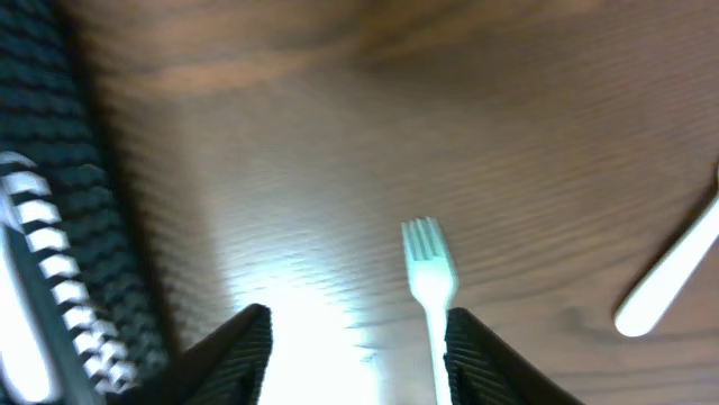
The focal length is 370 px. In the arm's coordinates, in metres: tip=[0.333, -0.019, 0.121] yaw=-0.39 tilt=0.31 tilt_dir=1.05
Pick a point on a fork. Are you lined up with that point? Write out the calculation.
Fork: at (430, 266)
Spot straight below the gripper: (348, 231)
Gap right in the picture ≈ 0.052 m
Gap up in the picture ≈ -0.022 m
Picture right, in the arm's axes = (cos(yaw), sin(yaw)) = (cos(-0.39), sin(-0.39)) = (0.925, -0.380)
Picture up, in the arm's axes = (-sin(yaw), cos(yaw)) = (0.380, 0.925)
Move = gap right × picture right + gap up × picture up = 0.052 × (0.925, -0.380) + (-0.022) × (0.380, 0.925) = (0.040, -0.040) m
Goal = tip + move = (0.333, -0.019) + (0.040, -0.040) = (0.373, -0.059) m
Length of the move = √(0.040² + (-0.040)²) = 0.057 m
Lined up (within 0.02 m)? 0.057 ≥ 0.02, so no
